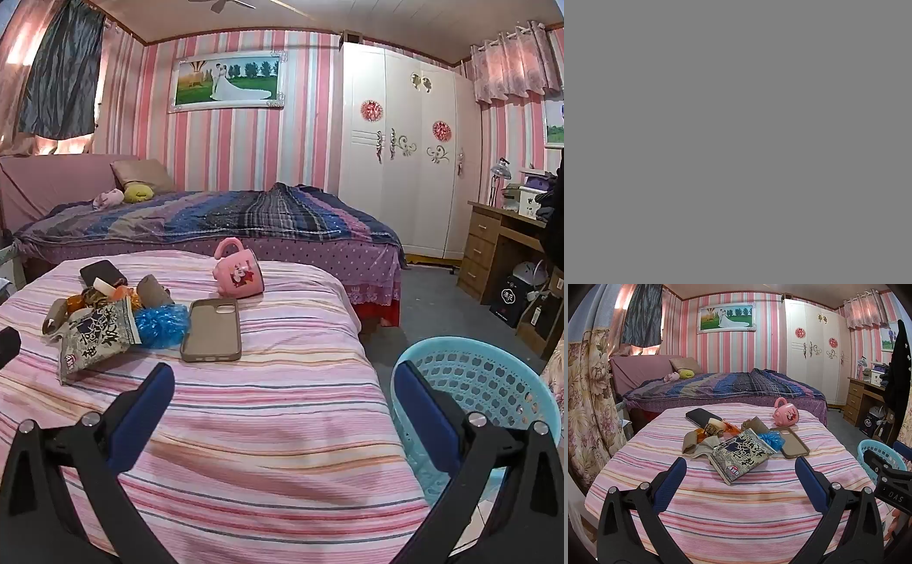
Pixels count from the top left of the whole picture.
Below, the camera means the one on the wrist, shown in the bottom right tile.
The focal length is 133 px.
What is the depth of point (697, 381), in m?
1.335
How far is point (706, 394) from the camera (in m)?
1.037
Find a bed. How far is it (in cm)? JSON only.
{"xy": [718, 510], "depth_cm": 17.9}
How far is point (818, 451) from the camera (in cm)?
31.4
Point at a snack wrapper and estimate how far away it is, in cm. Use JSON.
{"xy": [740, 454], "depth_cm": 26.4}
